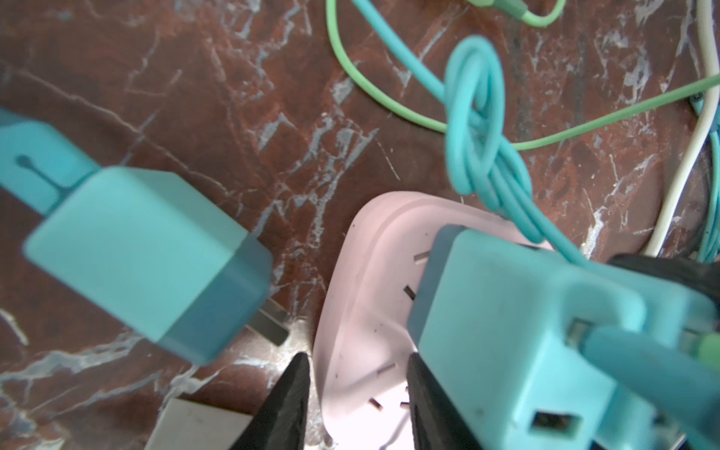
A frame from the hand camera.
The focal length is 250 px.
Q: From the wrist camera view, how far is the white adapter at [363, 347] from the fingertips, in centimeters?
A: 1.1 centimeters
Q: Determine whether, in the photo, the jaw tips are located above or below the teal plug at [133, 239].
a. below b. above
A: a.
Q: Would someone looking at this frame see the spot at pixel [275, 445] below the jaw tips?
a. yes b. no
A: a.
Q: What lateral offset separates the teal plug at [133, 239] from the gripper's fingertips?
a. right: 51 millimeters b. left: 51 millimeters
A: b.
